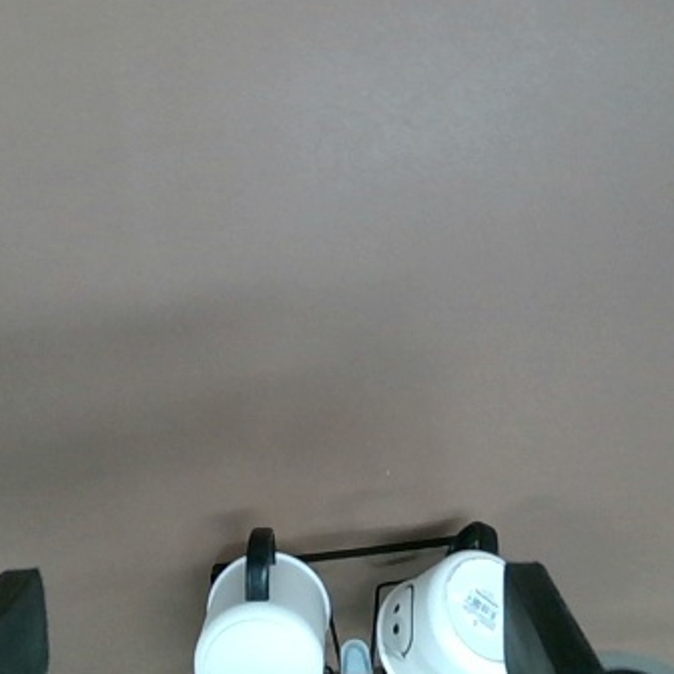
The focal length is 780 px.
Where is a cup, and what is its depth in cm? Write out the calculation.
Position in the image: (257, 654)
Endpoints: (208, 616), (323, 643)
Span in the image = √((323 - 208)² + (643 - 616)²) = 118 px
Physical span ≈ 7.8 cm
Distance from the camera = focal length × physical span / span in the image = 780 × 7.8 / 118 = 51.6 cm
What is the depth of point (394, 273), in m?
0.63
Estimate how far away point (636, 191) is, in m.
0.62
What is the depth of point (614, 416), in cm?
64.9
